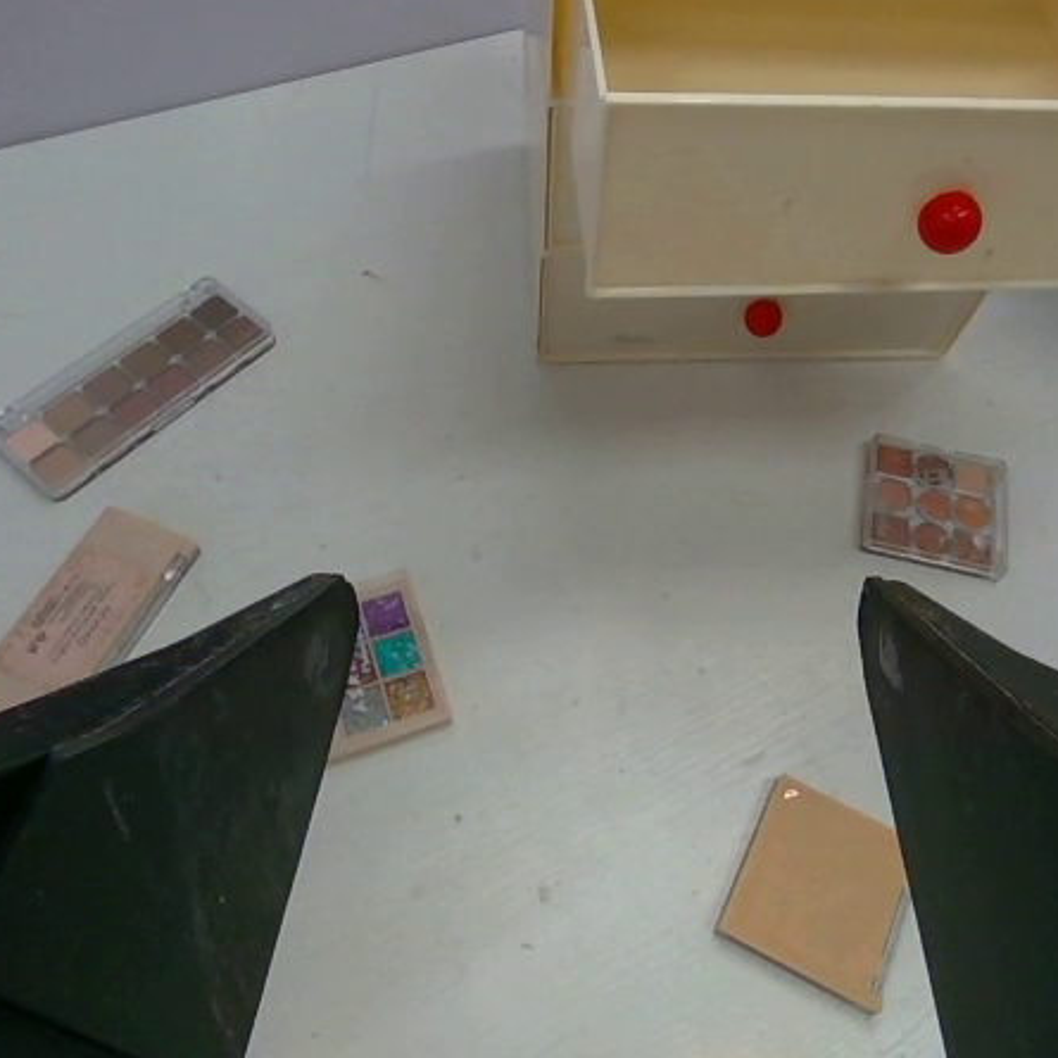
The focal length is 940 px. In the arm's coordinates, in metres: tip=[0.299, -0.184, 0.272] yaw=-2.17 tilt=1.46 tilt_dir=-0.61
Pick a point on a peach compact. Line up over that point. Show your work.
Peach compact: pixel (935, 505)
Where the gripper would land: (541, 893)
Offset right in the image ~ 0.185 m
Offset up in the image ~ 0.185 m
Image right, in the arm's axes = (cos(yaw), sin(yaw)) = (cos(-2.17), sin(-2.17)) = (-0.564, -0.826)
Image up, in the arm's axes = (-sin(yaw), cos(yaw)) = (0.826, -0.564)
Move = offset right * image right + offset up * image up = 0.185 * (-0.564, -0.826) + 0.185 * (0.826, -0.564) = (0.048, -0.257) m
New position = tip + move = (0.299, -0.184) + (0.048, -0.257) = (0.347, -0.441) m
Distance to move = sqrt(0.048**2 + (-0.257)**2) = 0.261 m
Already lined up (within 0.02 m)? 0.261 >= 0.02, so no
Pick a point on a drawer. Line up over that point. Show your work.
Drawer: pixel (830, 105)
Where the gripper would land: (541, 893)
Offset right in the image ~ 0.059 m
Offset up in the image ~ 0.159 m
Image right, in the arm's axes = (cos(yaw), sin(yaw)) = (cos(-2.17), sin(-2.17)) = (-0.564, -0.826)
Image up, in the arm's axes = (-sin(yaw), cos(yaw)) = (0.826, -0.564)
Move = offset right * image right + offset up * image up = 0.059 * (-0.564, -0.826) + 0.159 * (0.826, -0.564) = (0.098, -0.138) m
New position = tip + move = (0.299, -0.184) + (0.098, -0.138) = (0.397, -0.322) m
Distance to move = sqrt(0.098**2 + (-0.138)**2) = 0.169 m
Already lined up (within 0.02 m)? 0.169 >= 0.02, so no
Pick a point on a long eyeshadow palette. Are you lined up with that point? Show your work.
Long eyeshadow palette: pixel (160, 367)
Where the gripper would land: (541, 893)
Offset right in the image ~ -0.203 m
Offset up in the image ~ 0.233 m
Image right, in the arm's axes = (cos(yaw), sin(yaw)) = (cos(-2.17), sin(-2.17)) = (-0.564, -0.826)
Image up, in the arm's axes = (-sin(yaw), cos(yaw)) = (0.826, -0.564)
Move = offset right * image right + offset up * image up = -0.203 * (-0.564, -0.826) + 0.233 * (0.826, -0.564) = (0.307, 0.036) m
New position = tip + move = (0.299, -0.184) + (0.307, 0.036) = (0.606, -0.148) m
Distance to move = sqrt(0.307**2 + 0.036**2) = 0.309 m
Lined up (within 0.02 m)? 0.309 >= 0.02, so no
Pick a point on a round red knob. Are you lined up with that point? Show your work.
Round red knob: pixel (952, 215)
Where the gripper would land: (541, 893)
Offset right in the image ~ 0.106 m
Offset up in the image ~ 0.159 m
Image right, in the arm's axes = (cos(yaw), sin(yaw)) = (cos(-2.17), sin(-2.17)) = (-0.564, -0.826)
Image up, in the arm's axes = (-sin(yaw), cos(yaw)) = (0.826, -0.564)
Move = offset right * image right + offset up * image up = 0.106 * (-0.564, -0.826) + 0.159 * (0.826, -0.564) = (0.072, -0.177) m
New position = tip + move = (0.299, -0.184) + (0.072, -0.177) = (0.371, -0.361) m
Distance to move = sqrt(0.072**2 + (-0.177)**2) = 0.191 m
Lined up (within 0.02 m)? 0.191 >= 0.02, so no
